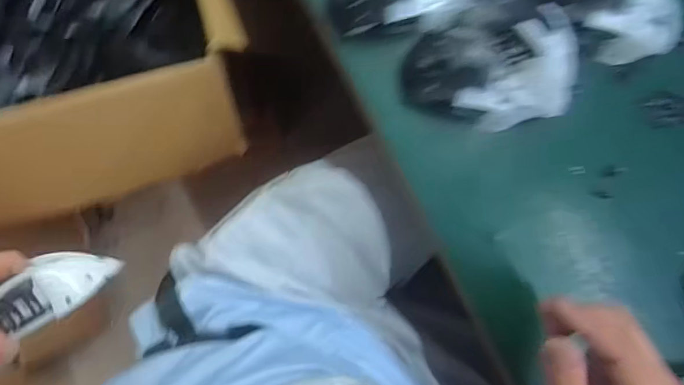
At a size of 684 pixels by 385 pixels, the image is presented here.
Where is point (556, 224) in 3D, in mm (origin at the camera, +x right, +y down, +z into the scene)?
(201, 30, 461)

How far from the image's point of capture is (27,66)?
565 millimetres

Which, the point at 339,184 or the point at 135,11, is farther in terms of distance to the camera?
the point at 135,11

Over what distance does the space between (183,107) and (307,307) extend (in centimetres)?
26.3

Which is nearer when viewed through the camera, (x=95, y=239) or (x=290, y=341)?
(x=290, y=341)

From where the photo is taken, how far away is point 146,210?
1.001 meters

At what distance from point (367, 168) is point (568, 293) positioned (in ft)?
0.750

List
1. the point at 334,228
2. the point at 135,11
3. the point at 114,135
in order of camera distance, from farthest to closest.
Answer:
the point at 135,11 → the point at 114,135 → the point at 334,228

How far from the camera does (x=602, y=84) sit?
0.422 meters

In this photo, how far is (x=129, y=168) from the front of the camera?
1.868ft

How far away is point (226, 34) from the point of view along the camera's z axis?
472 millimetres

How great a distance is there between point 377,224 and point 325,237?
0.170 feet

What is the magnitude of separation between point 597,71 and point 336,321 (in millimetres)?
321

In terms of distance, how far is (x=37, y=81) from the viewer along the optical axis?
1.807 ft

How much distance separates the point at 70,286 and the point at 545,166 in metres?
0.414

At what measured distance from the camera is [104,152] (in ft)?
1.774

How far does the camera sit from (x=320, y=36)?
388 millimetres

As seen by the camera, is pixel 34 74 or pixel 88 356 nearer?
pixel 34 74

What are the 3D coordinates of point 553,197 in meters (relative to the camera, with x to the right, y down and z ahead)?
(0.196, 0.004, 0.454)

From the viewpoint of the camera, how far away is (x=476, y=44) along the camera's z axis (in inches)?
14.49

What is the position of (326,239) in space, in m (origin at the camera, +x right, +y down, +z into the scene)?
(-0.016, 0.045, 0.448)

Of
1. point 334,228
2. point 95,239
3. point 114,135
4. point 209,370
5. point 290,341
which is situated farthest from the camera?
point 95,239

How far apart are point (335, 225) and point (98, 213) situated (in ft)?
2.494
